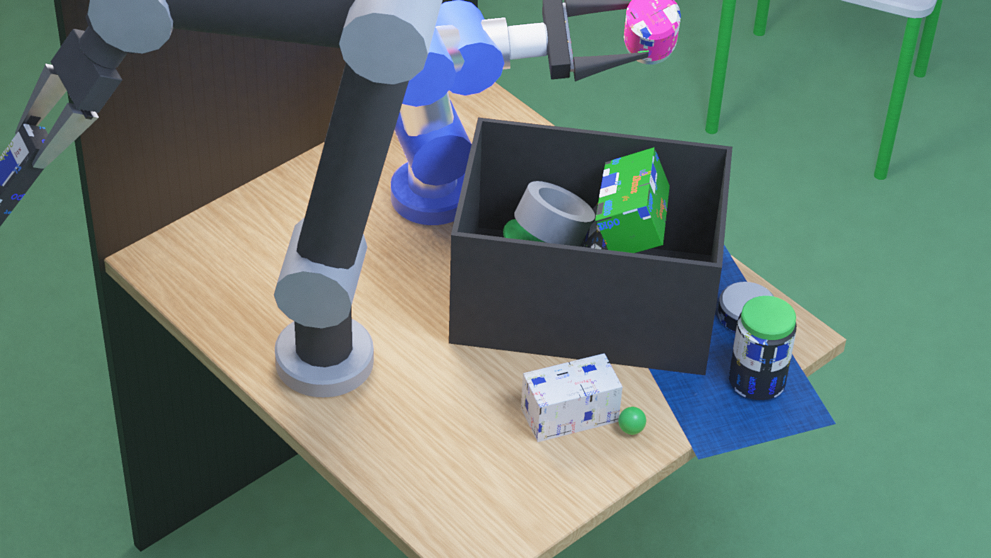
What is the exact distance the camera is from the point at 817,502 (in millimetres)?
3738

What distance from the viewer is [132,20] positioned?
2.596 metres

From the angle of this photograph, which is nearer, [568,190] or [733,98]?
[568,190]

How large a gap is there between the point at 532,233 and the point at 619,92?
1.621m

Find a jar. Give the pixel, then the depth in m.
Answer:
[763, 348], 2.864 m

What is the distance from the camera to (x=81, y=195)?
167.94 inches

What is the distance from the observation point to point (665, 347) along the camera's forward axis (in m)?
2.950

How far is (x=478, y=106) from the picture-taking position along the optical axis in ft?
11.154

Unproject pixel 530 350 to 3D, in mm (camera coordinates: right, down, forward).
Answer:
(51, 105, 2994)

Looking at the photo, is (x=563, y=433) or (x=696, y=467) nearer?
(x=563, y=433)

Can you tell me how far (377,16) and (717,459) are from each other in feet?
5.271

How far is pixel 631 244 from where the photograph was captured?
2.879 meters

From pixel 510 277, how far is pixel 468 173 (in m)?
0.171

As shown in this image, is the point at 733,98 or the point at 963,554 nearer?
the point at 963,554

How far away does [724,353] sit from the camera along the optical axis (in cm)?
301.1

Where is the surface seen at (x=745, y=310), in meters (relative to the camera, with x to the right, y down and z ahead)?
(0.352, 0.044, 2.878)

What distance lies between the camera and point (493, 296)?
2926 mm

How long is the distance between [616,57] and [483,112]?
0.360 meters
